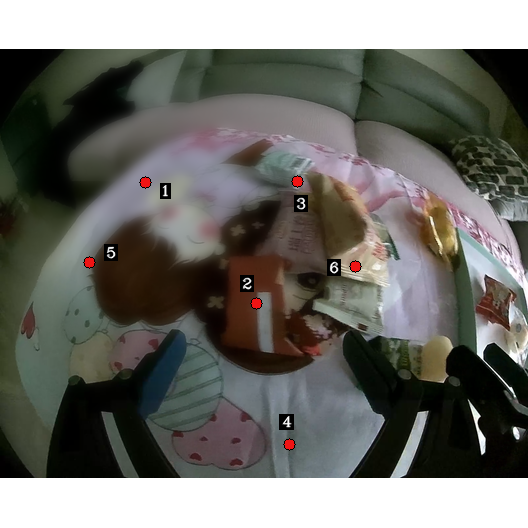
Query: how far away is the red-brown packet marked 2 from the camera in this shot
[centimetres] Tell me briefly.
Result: Estimated at 13.7 centimetres.
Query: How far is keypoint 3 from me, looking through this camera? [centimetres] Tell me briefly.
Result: Maybe 20.8 centimetres.
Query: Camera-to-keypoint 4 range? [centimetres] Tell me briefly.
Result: It's roughly 10.6 centimetres from the lens.
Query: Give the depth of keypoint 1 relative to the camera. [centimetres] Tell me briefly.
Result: The depth is 23.5 centimetres.
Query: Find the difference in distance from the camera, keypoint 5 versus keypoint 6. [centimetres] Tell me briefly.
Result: It's 3.2 centimetres farther away.
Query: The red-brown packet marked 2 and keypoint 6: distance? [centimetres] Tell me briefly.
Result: 7.5 centimetres or so.
